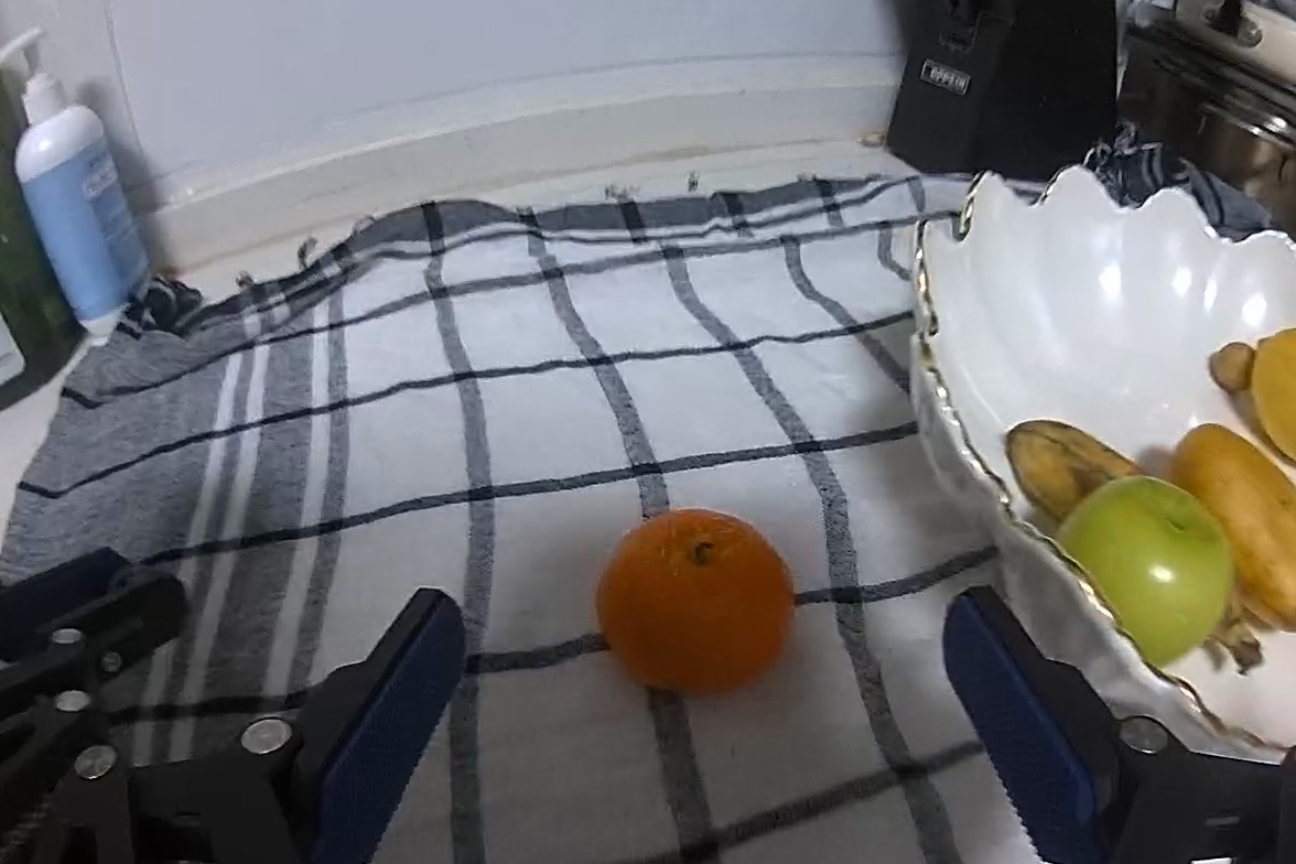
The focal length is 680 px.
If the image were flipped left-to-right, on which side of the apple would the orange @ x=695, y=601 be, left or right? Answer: right
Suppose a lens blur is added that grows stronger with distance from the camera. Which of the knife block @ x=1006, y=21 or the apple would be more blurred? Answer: the knife block
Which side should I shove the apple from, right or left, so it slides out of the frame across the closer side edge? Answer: left
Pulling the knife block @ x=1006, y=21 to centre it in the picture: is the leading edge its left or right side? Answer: left
